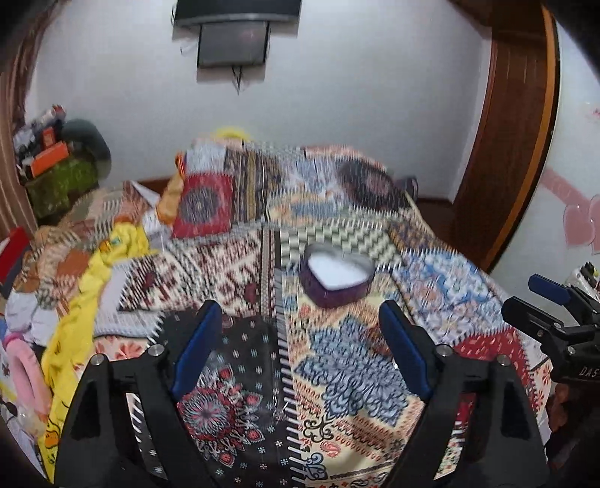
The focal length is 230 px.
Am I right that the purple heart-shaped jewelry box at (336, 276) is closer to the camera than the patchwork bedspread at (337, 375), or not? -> no
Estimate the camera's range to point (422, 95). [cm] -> 130.3
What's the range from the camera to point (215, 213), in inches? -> 22.2
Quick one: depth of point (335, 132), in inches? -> 56.4
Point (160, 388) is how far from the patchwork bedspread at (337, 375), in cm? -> 17.1
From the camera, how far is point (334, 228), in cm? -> 39.9
